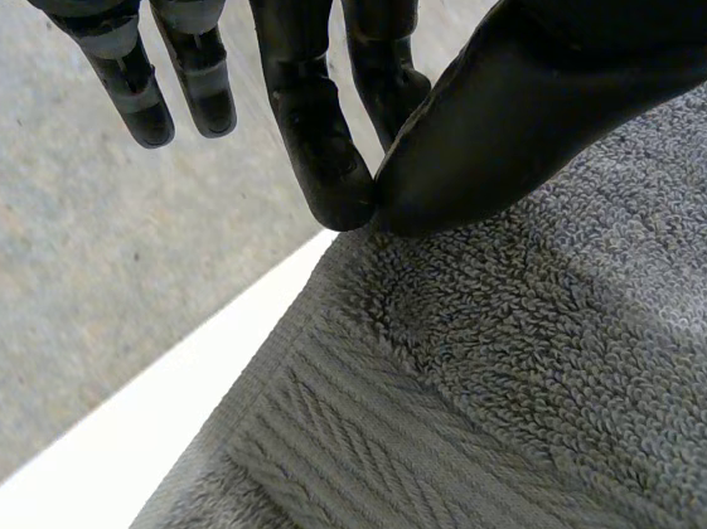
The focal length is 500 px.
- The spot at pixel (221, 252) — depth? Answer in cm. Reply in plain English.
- About 55.4 centimetres from the camera.
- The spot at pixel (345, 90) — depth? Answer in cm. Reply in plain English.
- About 60.7 centimetres from the camera.
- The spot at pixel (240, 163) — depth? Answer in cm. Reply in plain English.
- About 55.7 centimetres from the camera.
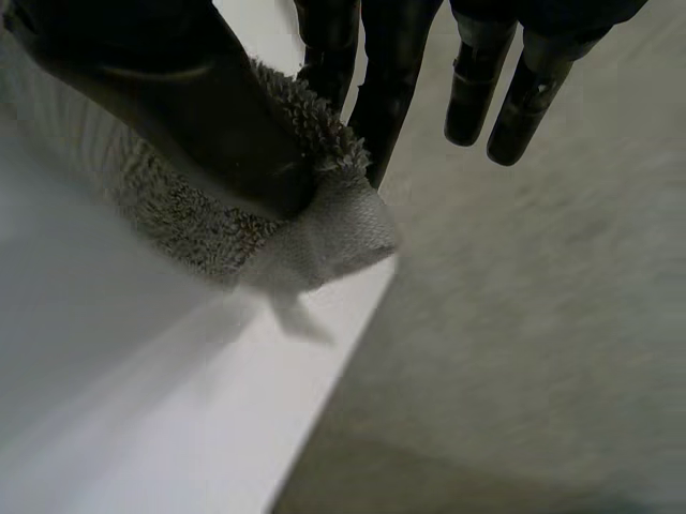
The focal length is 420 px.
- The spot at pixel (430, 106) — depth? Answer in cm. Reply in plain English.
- About 59.1 centimetres from the camera.
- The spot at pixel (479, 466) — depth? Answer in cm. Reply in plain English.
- About 77.8 centimetres from the camera.
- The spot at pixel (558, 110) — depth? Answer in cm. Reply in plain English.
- About 54.3 centimetres from the camera.
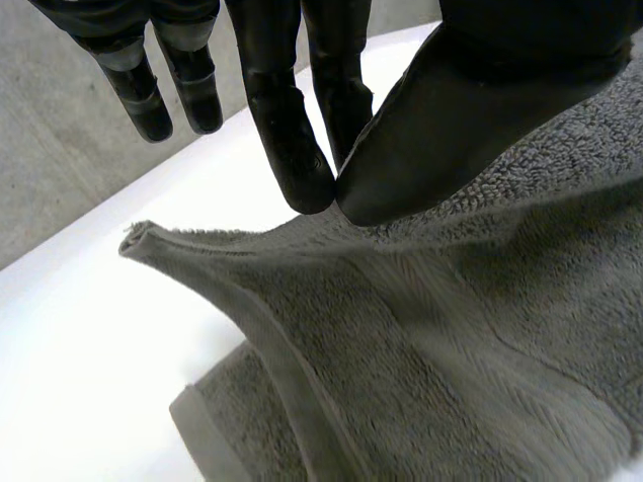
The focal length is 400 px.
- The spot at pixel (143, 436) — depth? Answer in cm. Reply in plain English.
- About 21.4 centimetres from the camera.
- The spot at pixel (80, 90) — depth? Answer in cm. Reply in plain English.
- About 61.3 centimetres from the camera.
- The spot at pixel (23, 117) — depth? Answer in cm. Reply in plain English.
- About 57.1 centimetres from the camera.
